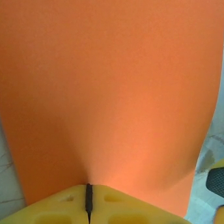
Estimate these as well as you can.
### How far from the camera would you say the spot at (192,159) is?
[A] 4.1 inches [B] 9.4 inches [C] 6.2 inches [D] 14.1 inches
C

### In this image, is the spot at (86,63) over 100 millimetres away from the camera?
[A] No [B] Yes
A

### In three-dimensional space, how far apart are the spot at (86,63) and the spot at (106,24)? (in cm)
1.1 centimetres

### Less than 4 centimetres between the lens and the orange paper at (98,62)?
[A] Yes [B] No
B

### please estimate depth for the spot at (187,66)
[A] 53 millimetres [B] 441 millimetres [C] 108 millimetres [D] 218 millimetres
C

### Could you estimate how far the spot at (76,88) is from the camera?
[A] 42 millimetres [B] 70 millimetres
B

